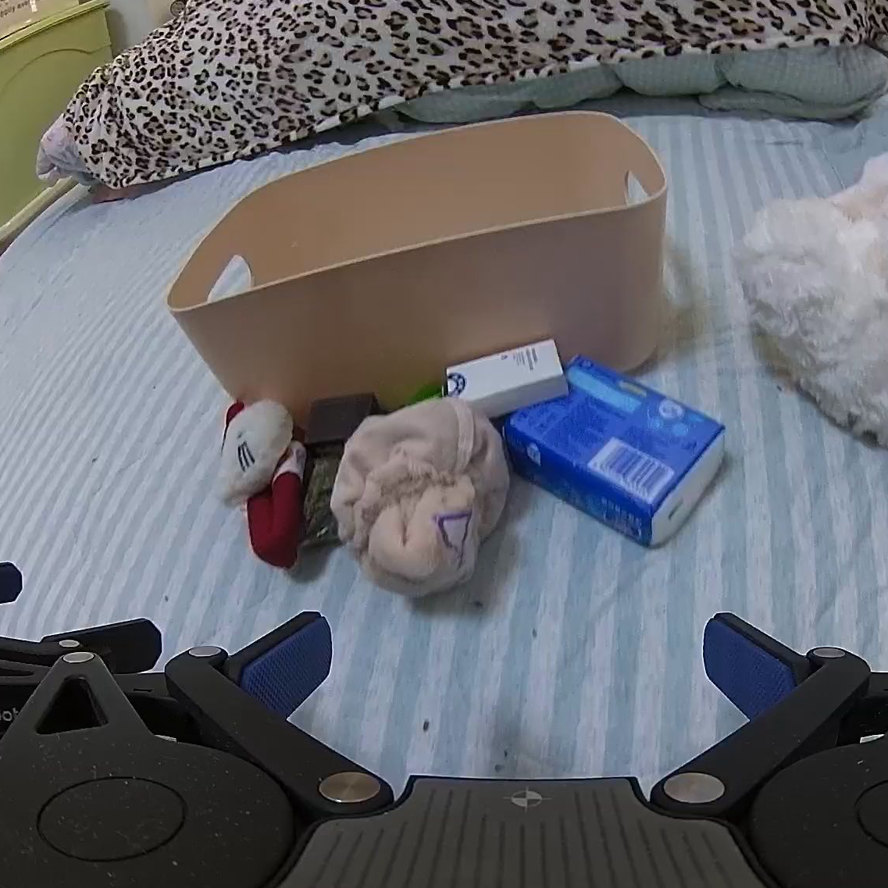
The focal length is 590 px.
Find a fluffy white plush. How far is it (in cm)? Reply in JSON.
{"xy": [873, 289], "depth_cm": 24.8}
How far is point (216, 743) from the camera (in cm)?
7.0
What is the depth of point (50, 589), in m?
0.306
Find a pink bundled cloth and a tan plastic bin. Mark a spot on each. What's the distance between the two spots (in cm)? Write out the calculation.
Pink bundled cloth: pixel (422, 483), depth ~ 24.4 cm
Tan plastic bin: pixel (413, 258), depth ~ 25.8 cm
Offset across the image ~ 10.7 cm
Depth offset = 25.8 - 24.4 = 1.4 cm
Distance = sqrt(offset across the image**2 + depth offset**2) = sqrt(10.7**2 + 1.4**2) = 10.8 cm
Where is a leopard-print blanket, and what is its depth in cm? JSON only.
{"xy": [322, 32], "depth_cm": 56.1}
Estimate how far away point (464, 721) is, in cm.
23.8
